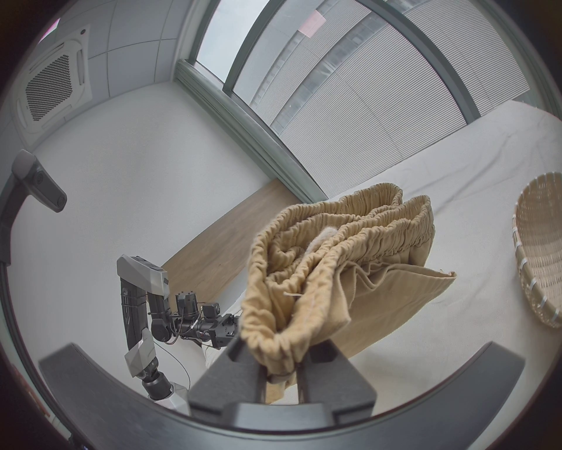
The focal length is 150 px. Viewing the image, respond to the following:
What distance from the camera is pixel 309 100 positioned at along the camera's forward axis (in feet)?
3.281

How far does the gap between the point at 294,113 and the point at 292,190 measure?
728 millimetres

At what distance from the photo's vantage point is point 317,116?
1.056m

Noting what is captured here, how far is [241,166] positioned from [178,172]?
60.0 centimetres

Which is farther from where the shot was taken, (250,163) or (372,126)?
(250,163)

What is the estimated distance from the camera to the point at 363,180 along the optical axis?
3.764 feet

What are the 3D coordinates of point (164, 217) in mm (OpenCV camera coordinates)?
(-848, -58, 941)

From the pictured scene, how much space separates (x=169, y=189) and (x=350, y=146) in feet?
4.792

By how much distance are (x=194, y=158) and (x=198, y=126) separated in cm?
40.6

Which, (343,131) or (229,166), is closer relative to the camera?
(343,131)

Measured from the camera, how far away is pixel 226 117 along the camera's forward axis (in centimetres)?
127.9

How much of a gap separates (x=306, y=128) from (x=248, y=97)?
73.5 centimetres

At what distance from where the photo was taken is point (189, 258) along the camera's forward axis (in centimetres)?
91.3

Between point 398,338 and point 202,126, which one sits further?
point 202,126

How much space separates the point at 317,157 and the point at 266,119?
65.8 cm

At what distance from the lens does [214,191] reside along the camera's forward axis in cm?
120.8

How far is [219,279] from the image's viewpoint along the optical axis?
37.58 inches

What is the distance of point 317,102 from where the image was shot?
3.238ft

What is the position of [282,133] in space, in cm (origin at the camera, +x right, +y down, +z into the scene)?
(1.9, -89.8, 133.8)

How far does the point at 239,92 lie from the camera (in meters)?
1.263

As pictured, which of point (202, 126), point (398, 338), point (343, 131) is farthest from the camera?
point (202, 126)

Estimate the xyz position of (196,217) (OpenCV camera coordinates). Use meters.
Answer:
(-0.641, -0.063, 1.068)

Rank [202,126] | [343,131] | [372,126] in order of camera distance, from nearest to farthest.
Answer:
[372,126] → [343,131] → [202,126]
